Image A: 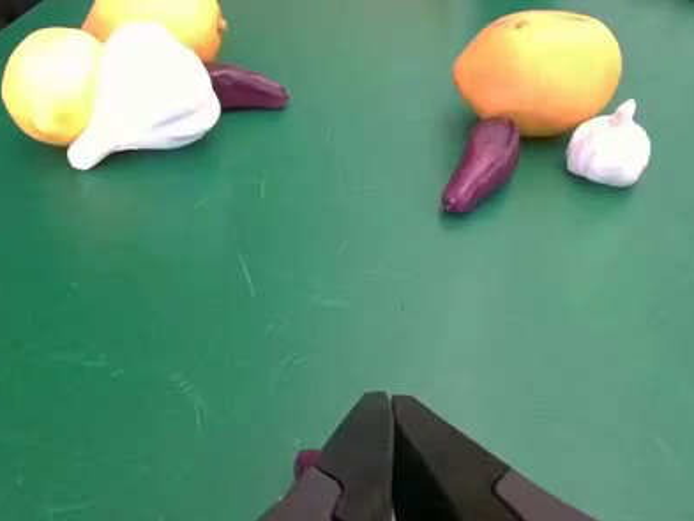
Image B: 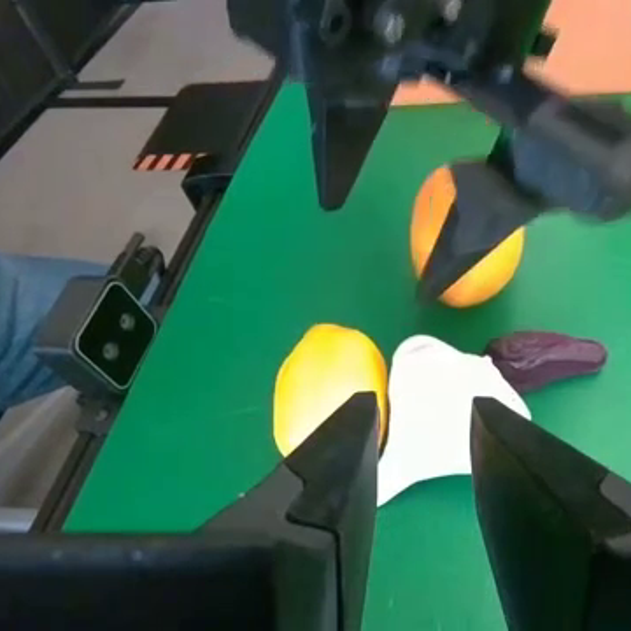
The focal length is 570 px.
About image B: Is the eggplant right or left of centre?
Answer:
Right.
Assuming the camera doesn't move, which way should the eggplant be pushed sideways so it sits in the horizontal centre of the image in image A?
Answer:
Left.
